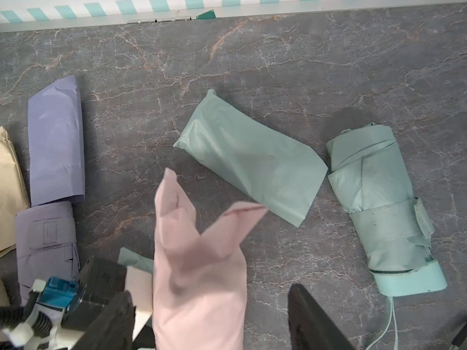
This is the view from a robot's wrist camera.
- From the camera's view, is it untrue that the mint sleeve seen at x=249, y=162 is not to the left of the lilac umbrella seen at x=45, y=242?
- no
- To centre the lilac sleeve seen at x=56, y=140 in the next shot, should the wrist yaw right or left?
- left
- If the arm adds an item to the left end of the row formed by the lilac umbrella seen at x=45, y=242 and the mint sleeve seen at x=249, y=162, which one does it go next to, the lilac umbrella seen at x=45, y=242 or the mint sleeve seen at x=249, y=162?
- the lilac umbrella
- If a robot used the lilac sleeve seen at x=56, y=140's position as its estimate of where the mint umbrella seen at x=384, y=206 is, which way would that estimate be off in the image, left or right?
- left
